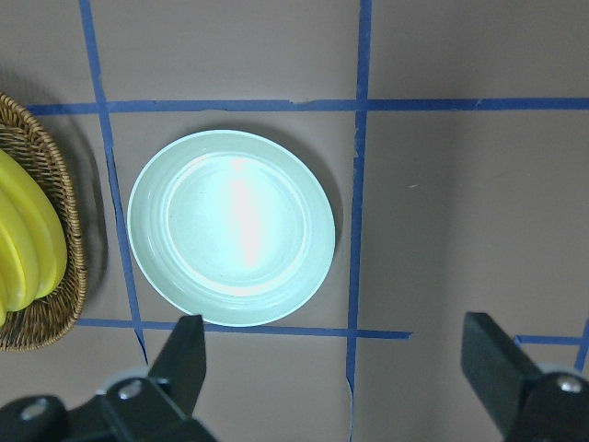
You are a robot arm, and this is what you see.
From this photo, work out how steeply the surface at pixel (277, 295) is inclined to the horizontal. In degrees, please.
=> 27
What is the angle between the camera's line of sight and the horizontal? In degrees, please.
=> 69
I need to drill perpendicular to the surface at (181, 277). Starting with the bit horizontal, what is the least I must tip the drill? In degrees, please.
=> 65
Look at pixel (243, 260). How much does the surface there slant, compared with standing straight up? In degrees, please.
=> 89
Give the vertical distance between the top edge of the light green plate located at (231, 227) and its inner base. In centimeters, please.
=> 1.9
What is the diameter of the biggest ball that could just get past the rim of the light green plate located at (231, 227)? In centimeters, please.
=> 18.6
